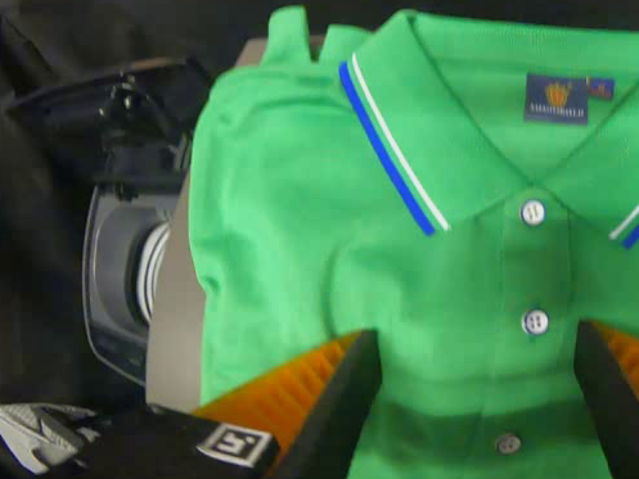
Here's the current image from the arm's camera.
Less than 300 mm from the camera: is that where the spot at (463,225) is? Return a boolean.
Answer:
true
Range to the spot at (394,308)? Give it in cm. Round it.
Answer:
15 cm
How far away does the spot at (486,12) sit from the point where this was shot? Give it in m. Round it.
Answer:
0.50 m
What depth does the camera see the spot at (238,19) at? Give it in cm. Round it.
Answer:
65 cm
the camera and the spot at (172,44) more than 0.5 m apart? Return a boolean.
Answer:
true
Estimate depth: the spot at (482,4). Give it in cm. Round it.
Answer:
49 cm
